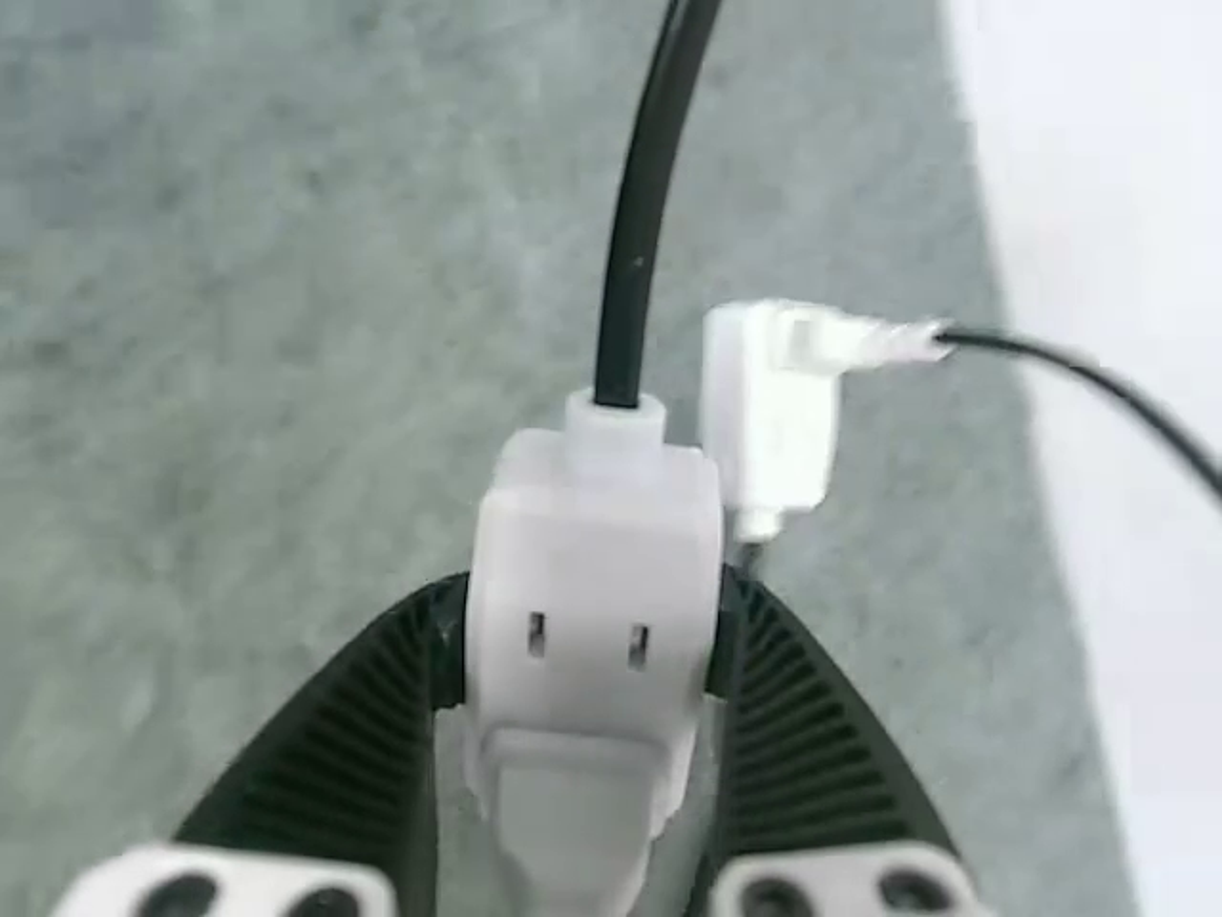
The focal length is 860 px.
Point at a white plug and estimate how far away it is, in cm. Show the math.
Location: (778, 354)
Opposite edges: (819, 501), (828, 308)
Size in pixels = sqrt((828 - 819)**2 + (501 - 308)**2) = 193 px
True size ~ 4.9 cm
Distance from the camera = focal length * true size / size in pixels = 860 * 4.9 / 193 = 21.8 cm
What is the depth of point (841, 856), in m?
0.08
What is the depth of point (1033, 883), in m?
0.32
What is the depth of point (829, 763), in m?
0.09
